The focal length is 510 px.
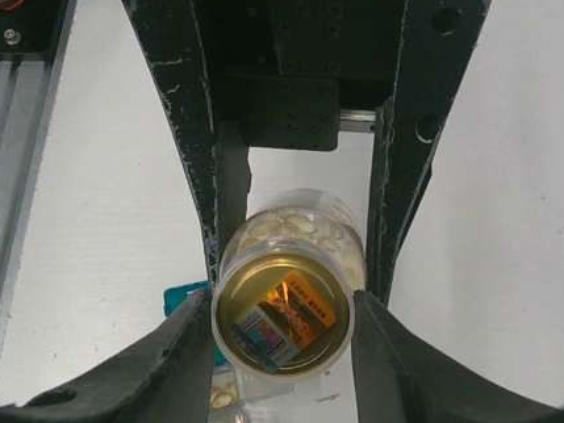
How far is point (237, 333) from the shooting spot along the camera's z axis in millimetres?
141

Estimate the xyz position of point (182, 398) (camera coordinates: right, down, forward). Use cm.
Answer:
(-1.9, 3.6, 9.7)

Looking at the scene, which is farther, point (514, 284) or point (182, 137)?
point (514, 284)

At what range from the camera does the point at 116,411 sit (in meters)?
0.064

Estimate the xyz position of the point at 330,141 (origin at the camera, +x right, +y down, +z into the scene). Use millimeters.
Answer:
(21, -30, 219)

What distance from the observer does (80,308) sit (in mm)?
367

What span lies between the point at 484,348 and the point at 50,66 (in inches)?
16.69

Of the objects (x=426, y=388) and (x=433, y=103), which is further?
(x=433, y=103)

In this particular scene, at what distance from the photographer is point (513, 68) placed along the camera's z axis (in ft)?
1.422

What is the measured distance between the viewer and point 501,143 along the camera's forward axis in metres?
0.406

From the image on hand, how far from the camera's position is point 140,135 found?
0.422 metres

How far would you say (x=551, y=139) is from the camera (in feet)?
1.330

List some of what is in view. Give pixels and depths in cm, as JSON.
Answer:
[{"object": "black crossbar", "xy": [328, 16], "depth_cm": 15.9}]

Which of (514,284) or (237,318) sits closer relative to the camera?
(237,318)

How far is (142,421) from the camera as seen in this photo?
0.233 ft

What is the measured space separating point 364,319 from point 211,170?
0.081 m

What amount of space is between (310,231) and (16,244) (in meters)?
0.312

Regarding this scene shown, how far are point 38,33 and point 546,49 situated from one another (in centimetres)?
44.3
